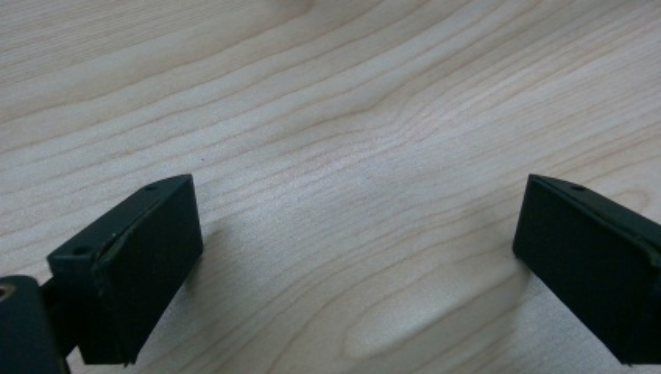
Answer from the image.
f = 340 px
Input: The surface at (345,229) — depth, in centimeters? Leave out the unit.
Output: 9
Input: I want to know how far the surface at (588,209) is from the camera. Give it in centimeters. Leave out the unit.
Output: 7
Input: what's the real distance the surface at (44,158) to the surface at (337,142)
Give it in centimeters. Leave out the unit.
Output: 9
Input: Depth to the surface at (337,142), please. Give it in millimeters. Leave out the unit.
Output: 106
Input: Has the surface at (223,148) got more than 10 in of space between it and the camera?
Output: No
